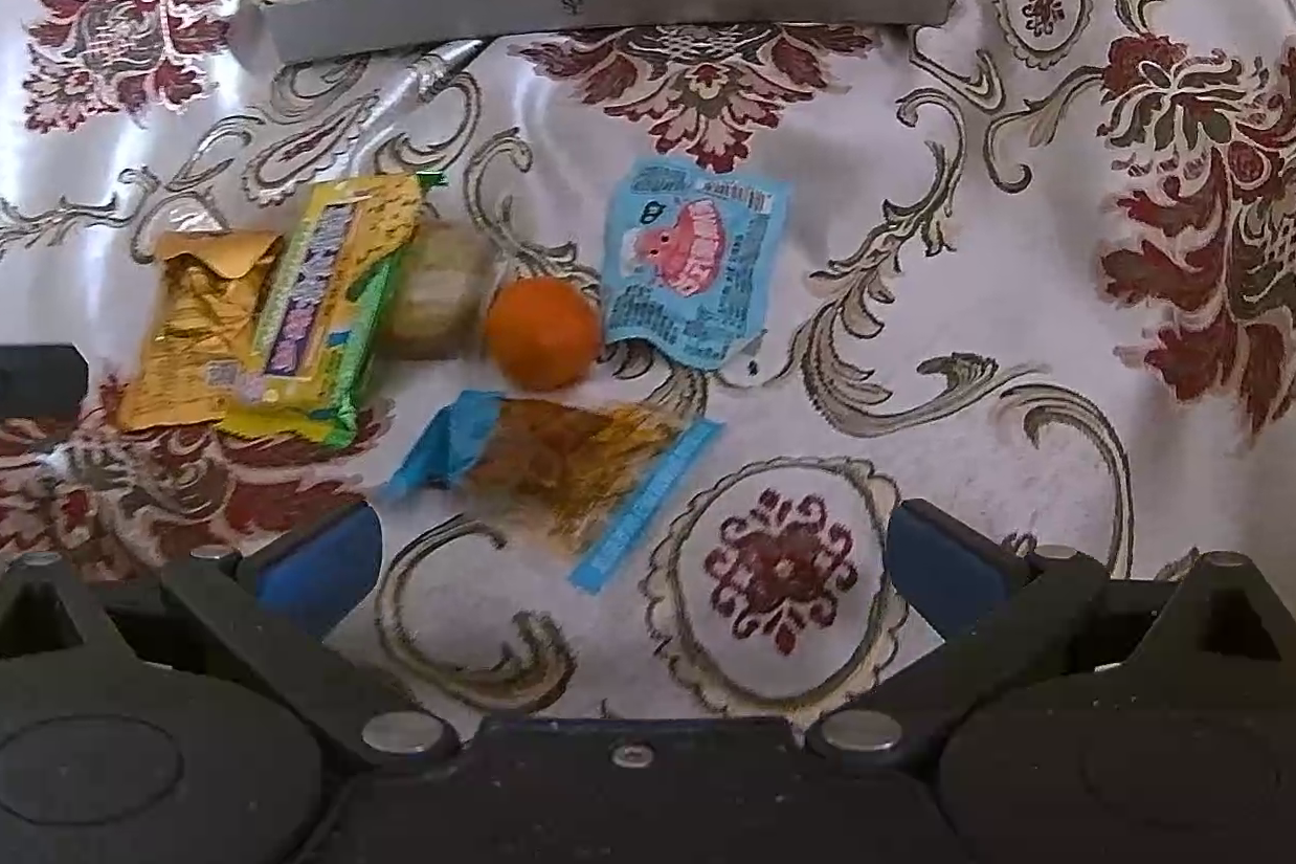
Input: Pushing it away from the image centre, which direction does the gold pouch go: left or right?
Output: left
Input: Counting items across the picture from one side, which side, right or left, should you count from for the yellow-green bar to be counted before the blue-edged brown packet at (568, 466)?
Output: left
Input: Suppose something hits the blue-edged brown packet at (568, 466) on the side next to the yellow-green bar. Does the blue-edged brown packet at (568, 466) move left or right in the image?
Output: right
Input: To bring the pale round cake to the middle of the view, should the viewport pan left or right?
Output: left
Input: In a mirrored copy of this image, which would be further right, the pale round cake or the gold pouch?
Output: the gold pouch
